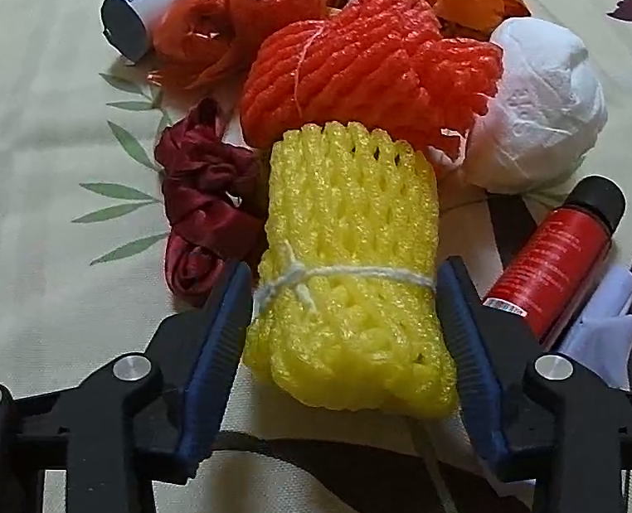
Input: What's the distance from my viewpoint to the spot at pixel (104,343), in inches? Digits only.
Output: 5.7
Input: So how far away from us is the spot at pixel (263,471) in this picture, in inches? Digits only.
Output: 5.1
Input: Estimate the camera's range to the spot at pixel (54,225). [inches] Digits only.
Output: 6.5
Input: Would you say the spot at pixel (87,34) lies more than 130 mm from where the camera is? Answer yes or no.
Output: yes
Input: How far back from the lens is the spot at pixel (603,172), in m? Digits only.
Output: 0.168
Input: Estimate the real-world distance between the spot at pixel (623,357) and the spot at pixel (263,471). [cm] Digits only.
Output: 9.9
